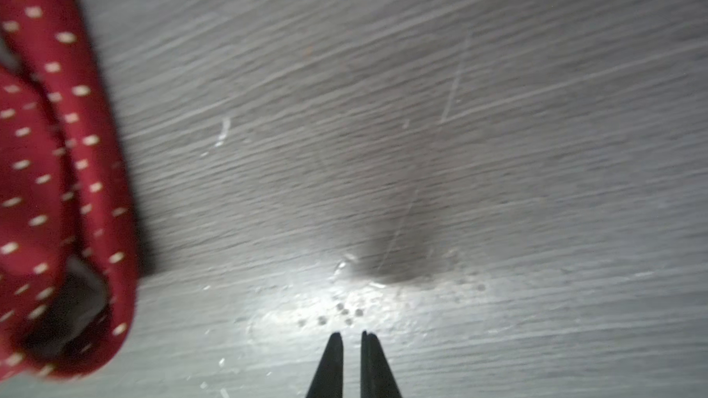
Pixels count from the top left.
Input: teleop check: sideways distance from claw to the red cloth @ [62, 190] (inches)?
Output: 5.0 in to the left
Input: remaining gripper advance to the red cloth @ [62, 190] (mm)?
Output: 44 mm
